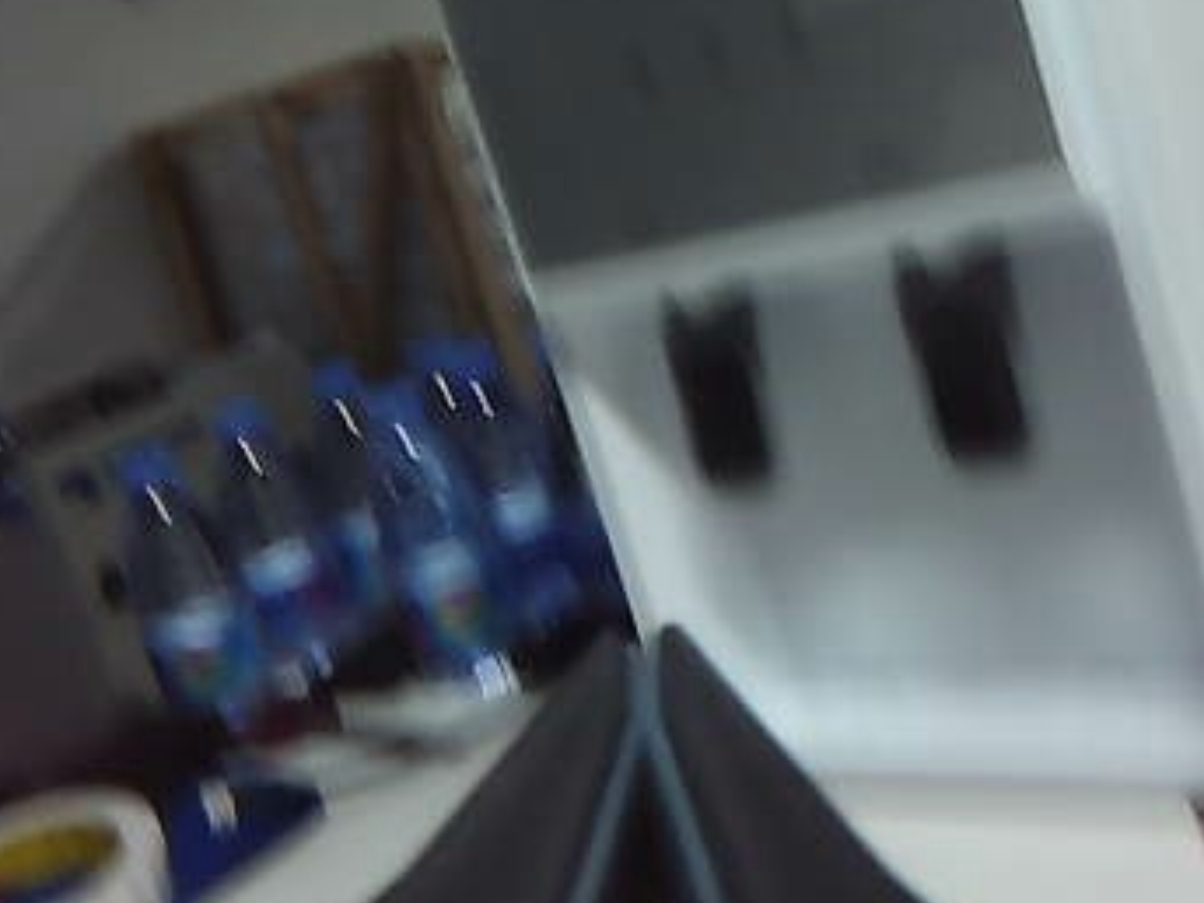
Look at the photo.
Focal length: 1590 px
[INFO] the bottle located at [197, 624] width (inches): 2
[INFO] the bottle located at [197, 624] max extent (inches): 7
[INFO] camera depth of the bottle located at [197, 624] (inches): 36
